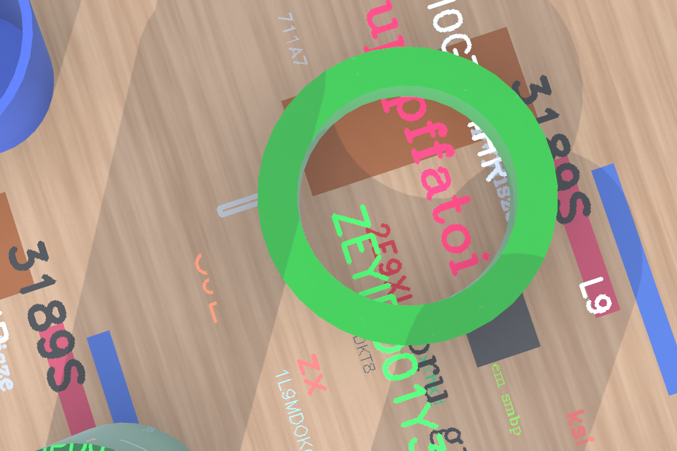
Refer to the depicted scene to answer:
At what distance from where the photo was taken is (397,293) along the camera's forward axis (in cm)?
52.1

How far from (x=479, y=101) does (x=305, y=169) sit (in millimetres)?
68

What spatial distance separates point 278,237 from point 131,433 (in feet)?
0.272

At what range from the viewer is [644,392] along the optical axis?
0.518 m

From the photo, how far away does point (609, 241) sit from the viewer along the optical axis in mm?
521

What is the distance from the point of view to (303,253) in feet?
1.633

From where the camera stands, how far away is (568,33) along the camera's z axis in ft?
1.728

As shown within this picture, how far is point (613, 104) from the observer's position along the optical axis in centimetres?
52.5

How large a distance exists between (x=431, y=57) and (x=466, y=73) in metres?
0.013

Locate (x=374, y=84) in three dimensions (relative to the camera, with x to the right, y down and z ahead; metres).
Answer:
(0.012, -0.049, 0.502)

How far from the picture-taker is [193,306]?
521mm

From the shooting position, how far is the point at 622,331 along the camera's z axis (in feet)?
1.704

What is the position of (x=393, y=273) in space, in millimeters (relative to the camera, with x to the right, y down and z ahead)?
(20, 17, 521)

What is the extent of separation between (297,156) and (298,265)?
0.038 metres

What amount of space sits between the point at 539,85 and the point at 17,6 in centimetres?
18.6

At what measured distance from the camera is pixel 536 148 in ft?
1.640

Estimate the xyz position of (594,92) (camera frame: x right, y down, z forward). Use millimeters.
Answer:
(93, -48, 525)

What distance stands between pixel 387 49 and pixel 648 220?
0.113m
